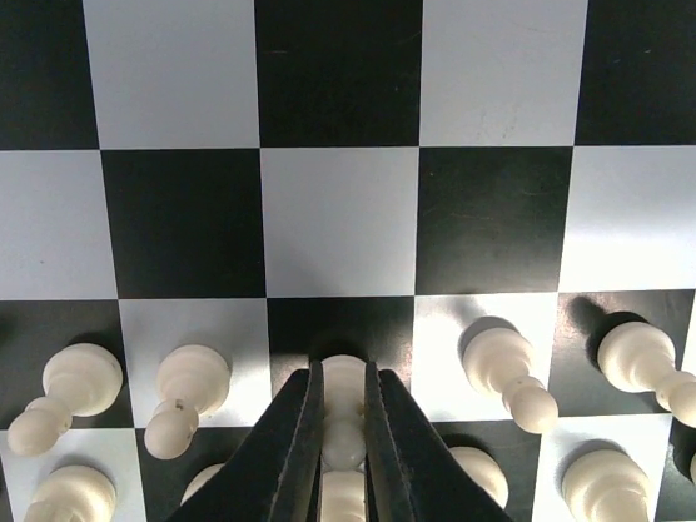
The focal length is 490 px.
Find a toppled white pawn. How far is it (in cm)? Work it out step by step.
Position in the image: (194, 374)
Endpoints: (177, 456), (200, 345)
Apparent size = √((200 − 177)² + (456 − 345)²) = 113 px
Real size ≈ 2.3 cm
Depth = focal length × real size ÷ apparent size = 490 × 2.3 ÷ 113 = 10.0 cm
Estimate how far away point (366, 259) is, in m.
0.10
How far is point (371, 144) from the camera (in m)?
0.10
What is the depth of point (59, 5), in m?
0.09
